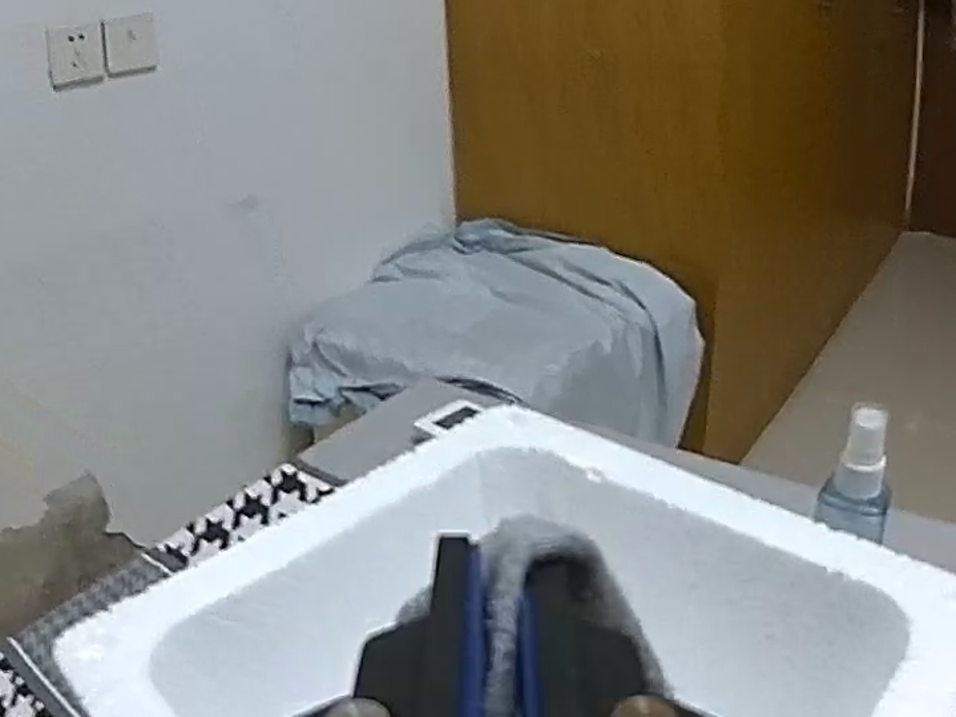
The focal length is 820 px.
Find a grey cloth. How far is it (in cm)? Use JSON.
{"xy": [585, 335], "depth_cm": 129.0}
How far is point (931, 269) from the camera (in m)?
3.003
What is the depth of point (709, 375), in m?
1.537
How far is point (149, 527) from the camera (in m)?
1.249
